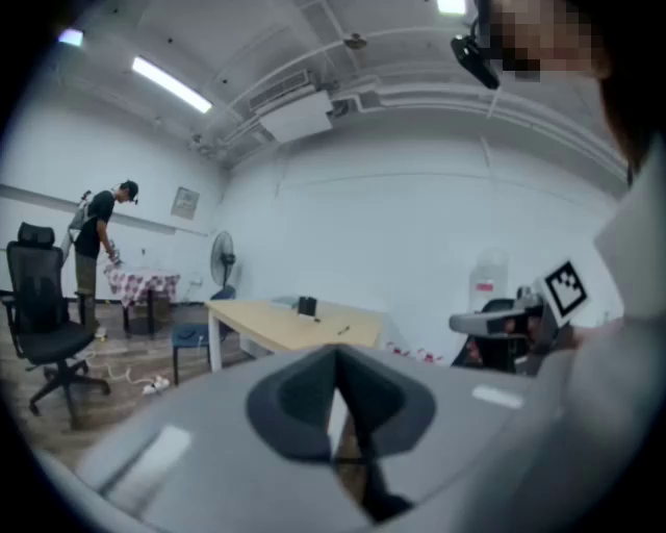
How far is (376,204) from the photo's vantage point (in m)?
1.469

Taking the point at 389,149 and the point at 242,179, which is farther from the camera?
the point at 242,179

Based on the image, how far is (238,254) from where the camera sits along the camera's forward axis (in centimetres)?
221.6

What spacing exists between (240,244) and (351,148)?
2074 millimetres

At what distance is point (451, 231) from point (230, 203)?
11.036 ft

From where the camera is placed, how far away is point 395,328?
50.60 inches

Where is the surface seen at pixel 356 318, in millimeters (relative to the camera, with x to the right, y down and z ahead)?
(157, 364, 1070)

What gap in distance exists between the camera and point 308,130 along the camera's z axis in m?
1.634

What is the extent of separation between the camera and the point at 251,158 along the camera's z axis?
8.059ft

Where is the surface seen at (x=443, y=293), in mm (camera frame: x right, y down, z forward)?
(926, 224, 1159)

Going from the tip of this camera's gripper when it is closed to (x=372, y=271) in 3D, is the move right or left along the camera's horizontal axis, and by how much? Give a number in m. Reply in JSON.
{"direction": "right", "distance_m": 0.342}

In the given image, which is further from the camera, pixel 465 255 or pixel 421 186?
pixel 421 186

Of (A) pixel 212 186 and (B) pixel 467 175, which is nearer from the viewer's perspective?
(B) pixel 467 175

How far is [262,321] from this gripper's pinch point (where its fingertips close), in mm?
757

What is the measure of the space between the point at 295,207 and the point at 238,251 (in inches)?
46.40

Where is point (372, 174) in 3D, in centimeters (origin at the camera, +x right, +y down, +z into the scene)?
(40.5, -98.9, 151.5)

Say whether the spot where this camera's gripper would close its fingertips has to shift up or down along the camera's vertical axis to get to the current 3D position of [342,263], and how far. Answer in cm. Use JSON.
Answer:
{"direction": "up", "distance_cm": 8.0}

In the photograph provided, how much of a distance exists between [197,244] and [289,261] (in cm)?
220.5

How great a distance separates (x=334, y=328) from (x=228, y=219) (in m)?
2.807

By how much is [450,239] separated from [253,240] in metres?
2.371

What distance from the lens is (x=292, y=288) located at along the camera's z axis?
5.734 feet

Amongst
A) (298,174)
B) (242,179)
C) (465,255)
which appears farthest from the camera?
(242,179)

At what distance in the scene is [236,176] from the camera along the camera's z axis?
256.6 cm

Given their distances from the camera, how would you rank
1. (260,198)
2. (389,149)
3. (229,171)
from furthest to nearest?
1. (229,171)
2. (260,198)
3. (389,149)

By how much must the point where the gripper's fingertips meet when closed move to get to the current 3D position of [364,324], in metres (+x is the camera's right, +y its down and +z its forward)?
(0.182, 0.307, 0.824)

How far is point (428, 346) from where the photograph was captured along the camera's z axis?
3.794 feet

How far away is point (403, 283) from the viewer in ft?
4.281
